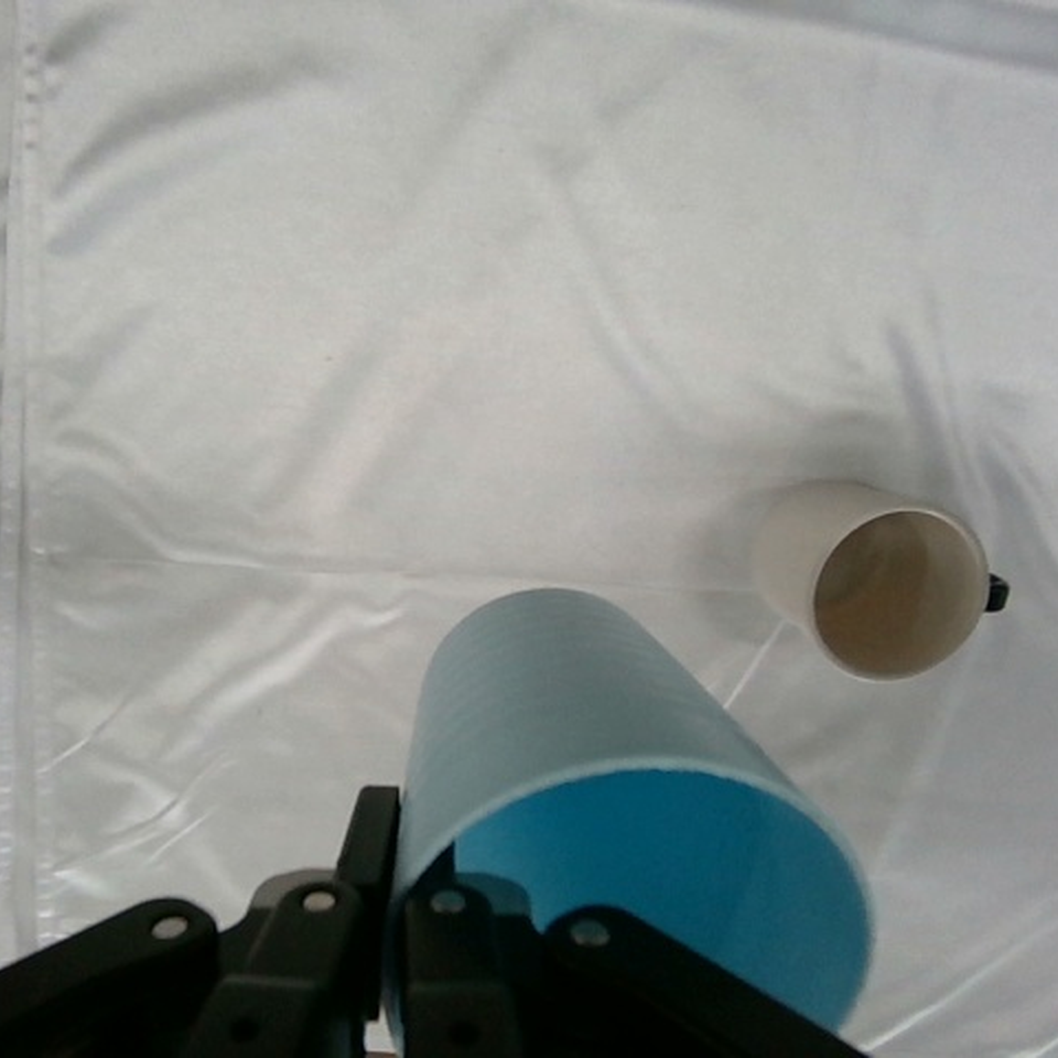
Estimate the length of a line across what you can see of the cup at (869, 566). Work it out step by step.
Physical size ≈ 11.6 cm
Endpoints: (788, 493), (957, 644)
Size in the image = √((957 - 788)² + (644 - 493)²) = 227 px
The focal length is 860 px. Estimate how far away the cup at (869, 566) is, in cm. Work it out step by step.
Distance from the camera = focal length · physical size / size in the image = 860 · 11.6 / 227 = 43.9 cm
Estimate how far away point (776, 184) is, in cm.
45.2
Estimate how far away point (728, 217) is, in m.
0.45
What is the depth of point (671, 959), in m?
0.10
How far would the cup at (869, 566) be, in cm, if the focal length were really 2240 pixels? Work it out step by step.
Distance from the camera = focal length · physical size / size in the image = 2240 · 11.6 / 227 = 114.5 cm
